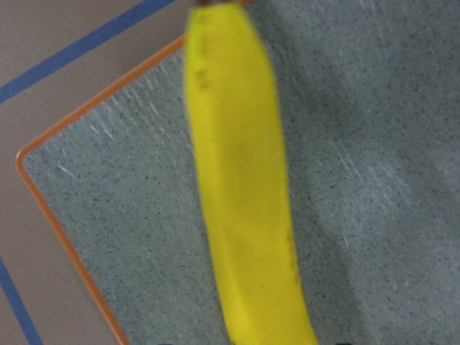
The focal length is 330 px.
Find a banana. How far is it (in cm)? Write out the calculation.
Position in the image: (231, 86)
Edges: (198, 185), (286, 171)
Apparent size = √((286 − 198)² + (185 − 171)²) = 89 px
True size ≈ 3.8 cm
Distance from the camera = focal length × true size ÷ apparent size = 330 × 3.8 ÷ 89 = 14.1 cm
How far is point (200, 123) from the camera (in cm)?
14.1
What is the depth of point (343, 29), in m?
0.15
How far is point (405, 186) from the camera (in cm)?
15.7
